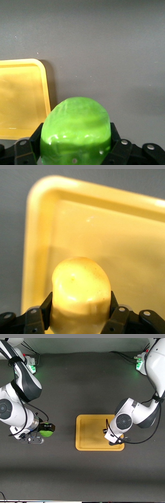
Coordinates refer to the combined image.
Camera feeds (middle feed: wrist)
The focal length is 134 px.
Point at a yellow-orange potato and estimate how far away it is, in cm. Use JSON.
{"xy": [81, 289], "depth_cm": 11.9}
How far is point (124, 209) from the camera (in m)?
0.180
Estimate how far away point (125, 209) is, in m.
0.180
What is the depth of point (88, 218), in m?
0.190
